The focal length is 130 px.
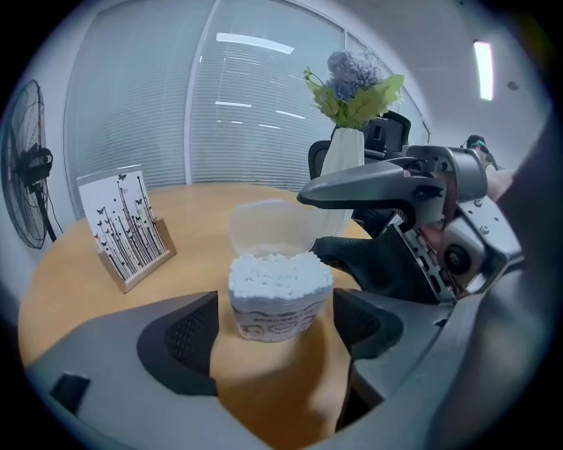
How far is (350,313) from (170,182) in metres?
1.032

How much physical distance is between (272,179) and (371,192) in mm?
960

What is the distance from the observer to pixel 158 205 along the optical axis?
36.1cm

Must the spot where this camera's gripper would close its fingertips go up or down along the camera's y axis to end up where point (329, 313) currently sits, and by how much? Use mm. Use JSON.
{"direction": "down", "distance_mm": 48}

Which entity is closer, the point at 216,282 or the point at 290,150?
the point at 216,282

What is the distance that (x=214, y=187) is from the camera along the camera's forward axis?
2.148ft

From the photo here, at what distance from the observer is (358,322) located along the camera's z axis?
5.3cm

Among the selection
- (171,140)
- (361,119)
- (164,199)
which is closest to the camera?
(361,119)

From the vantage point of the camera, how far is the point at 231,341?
94 mm

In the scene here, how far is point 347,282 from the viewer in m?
0.176

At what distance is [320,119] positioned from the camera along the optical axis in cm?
86.9

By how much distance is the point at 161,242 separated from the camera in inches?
6.36

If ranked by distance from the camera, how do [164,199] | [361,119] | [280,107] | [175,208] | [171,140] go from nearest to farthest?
1. [361,119]
2. [175,208]
3. [164,199]
4. [171,140]
5. [280,107]

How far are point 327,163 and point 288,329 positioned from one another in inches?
8.68

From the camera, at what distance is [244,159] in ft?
2.712

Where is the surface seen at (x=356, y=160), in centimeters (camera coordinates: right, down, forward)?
(11.2, -9.6, 17.0)

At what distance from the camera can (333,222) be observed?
0.213 meters

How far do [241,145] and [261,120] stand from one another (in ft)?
0.711

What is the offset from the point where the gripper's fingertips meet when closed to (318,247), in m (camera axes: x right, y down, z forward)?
(0.027, -0.032, 0.014)

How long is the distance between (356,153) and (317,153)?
435 millimetres

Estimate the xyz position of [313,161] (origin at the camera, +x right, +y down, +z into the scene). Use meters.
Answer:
(0.150, -0.297, 0.573)

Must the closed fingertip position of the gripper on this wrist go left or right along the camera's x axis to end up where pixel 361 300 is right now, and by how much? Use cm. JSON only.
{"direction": "right", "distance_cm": 3.4}

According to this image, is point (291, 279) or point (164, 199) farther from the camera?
point (164, 199)

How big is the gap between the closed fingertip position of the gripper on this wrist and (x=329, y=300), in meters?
0.075

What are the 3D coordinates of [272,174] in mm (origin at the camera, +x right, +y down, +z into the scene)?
(-68, -376, 946)

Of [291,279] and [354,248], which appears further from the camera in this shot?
[354,248]

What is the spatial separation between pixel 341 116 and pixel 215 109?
2.821 feet
